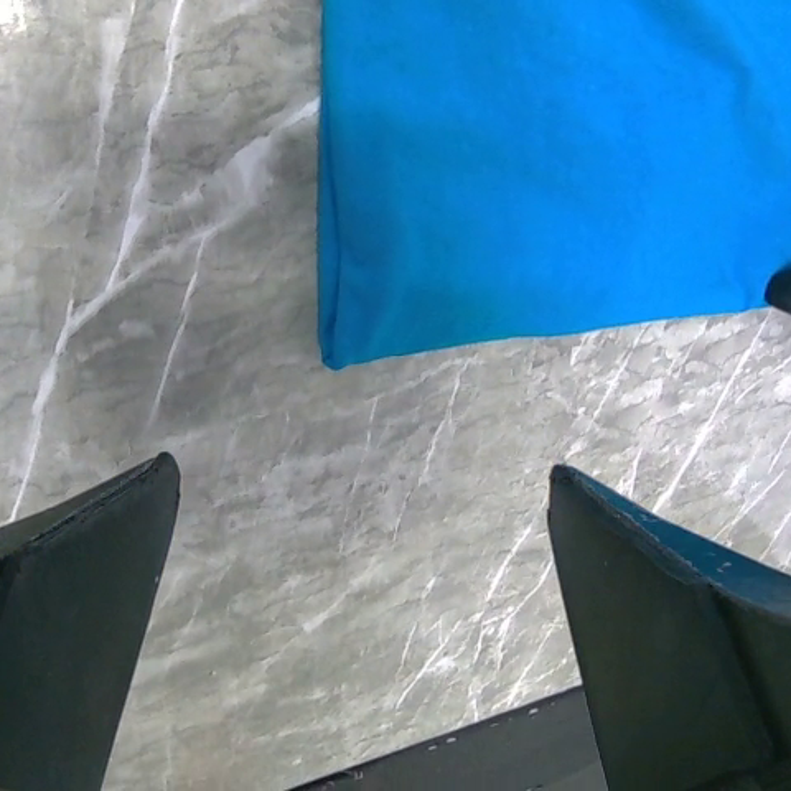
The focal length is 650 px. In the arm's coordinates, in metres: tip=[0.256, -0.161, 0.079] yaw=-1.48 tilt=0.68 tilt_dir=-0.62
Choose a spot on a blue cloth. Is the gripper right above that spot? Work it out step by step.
Blue cloth: at (544, 165)
Going straight down, the gripper lands at: (267, 381)
Error right in the image ≈ 0.091 m
Error up in the image ≈ 0.065 m
Image right, in the arm's axes = (cos(yaw), sin(yaw)) = (cos(-1.48), sin(-1.48)) = (0.091, -0.996)
Image up, in the arm's axes = (-sin(yaw), cos(yaw)) = (0.996, 0.091)
Move = error right * image right + error up * image up = 0.091 * (0.091, -0.996) + 0.065 * (0.996, 0.091) = (0.073, -0.085) m
New position = tip + move = (0.256, -0.161) + (0.073, -0.085) = (0.329, -0.246) m
Distance to move = sqrt(0.073^2 + (-0.085)^2) = 0.112 m
Lined up (within 0.02 m)? 0.112 >= 0.02, so no
